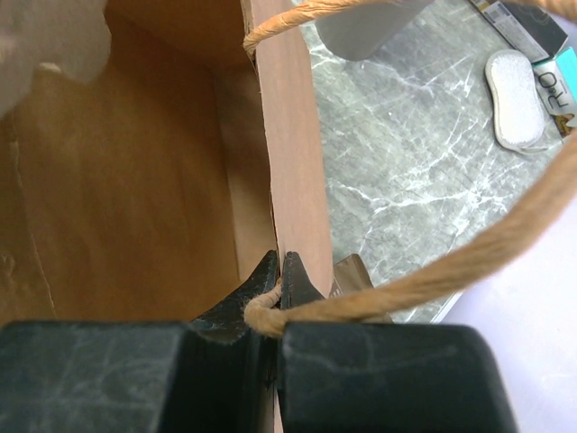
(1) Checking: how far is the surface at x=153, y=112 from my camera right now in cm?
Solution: 29cm
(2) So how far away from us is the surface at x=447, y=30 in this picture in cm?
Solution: 53cm
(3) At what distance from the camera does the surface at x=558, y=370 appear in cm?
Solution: 40cm
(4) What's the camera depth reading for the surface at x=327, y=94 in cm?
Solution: 48cm
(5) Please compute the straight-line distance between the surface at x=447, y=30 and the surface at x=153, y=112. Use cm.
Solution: 47cm
